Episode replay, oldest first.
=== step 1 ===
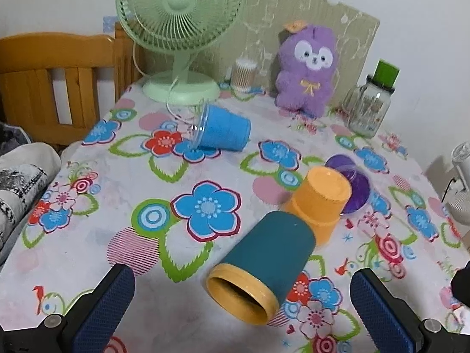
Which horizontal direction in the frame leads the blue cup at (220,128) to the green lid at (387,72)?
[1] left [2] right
[2] right
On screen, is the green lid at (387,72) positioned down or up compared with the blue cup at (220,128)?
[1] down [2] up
[2] up
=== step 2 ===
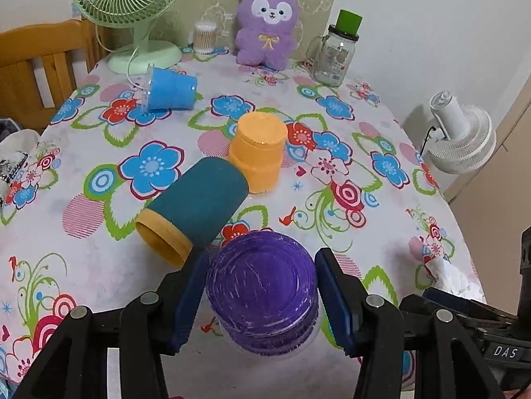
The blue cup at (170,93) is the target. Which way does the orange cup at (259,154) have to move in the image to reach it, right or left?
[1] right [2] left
[2] left
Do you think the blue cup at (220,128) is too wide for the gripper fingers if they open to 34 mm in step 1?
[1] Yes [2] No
[1] Yes
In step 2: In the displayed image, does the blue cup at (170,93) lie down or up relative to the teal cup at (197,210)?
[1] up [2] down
[1] up
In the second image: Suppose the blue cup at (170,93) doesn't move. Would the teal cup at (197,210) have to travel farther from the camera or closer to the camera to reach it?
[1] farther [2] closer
[1] farther
